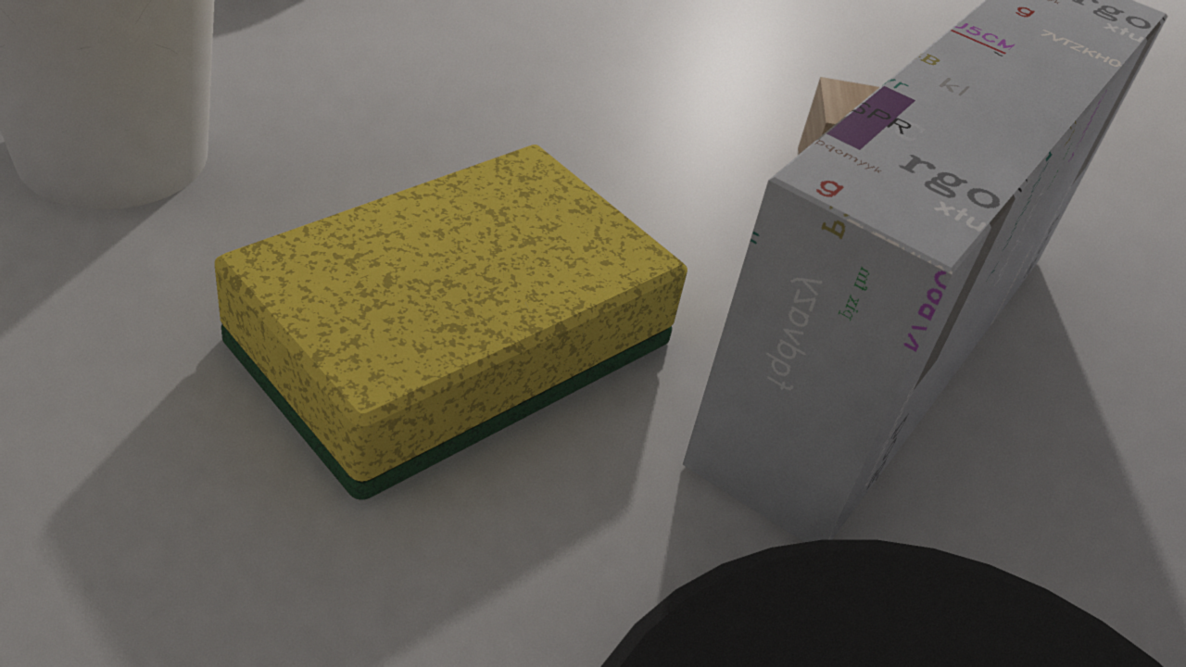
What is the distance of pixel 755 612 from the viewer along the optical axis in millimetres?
244

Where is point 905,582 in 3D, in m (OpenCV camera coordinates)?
(0.069, 0.055, 0.254)

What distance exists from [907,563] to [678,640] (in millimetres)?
57

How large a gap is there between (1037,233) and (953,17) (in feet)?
0.72

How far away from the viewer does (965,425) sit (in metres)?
0.32

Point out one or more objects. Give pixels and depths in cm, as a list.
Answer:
- box [904, 249]: 22.3 cm

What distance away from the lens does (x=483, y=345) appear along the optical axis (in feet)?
0.90

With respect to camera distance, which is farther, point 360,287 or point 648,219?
point 648,219

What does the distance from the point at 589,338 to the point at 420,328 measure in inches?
1.79

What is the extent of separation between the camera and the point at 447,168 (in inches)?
14.77

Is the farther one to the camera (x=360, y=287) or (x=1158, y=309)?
(x=1158, y=309)

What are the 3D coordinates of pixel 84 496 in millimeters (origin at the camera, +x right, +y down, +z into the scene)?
(-116, 37, 263)

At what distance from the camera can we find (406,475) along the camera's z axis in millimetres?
277

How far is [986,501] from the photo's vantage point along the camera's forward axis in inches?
11.87

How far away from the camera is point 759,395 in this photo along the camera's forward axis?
266mm

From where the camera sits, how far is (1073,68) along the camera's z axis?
28.9cm

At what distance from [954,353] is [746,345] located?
0.07 metres
